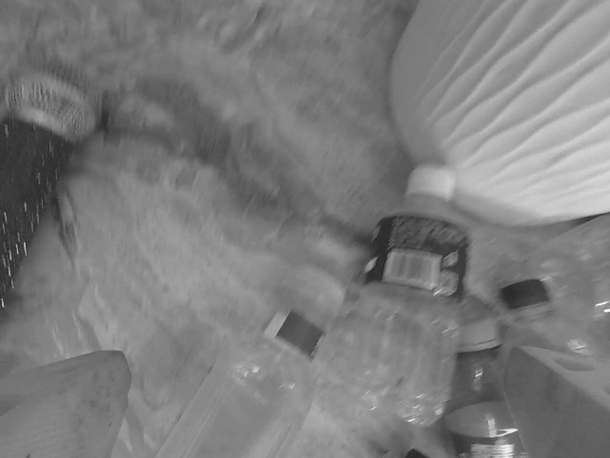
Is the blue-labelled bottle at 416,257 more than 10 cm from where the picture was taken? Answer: Yep.
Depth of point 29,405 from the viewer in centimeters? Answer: 6.5
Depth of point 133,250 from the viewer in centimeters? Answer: 24.9
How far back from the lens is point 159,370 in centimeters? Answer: 23.6
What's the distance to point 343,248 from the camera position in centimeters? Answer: 27.8
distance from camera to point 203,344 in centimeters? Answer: 24.4
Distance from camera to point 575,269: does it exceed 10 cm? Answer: Yep.
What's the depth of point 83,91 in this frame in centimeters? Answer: 23.9
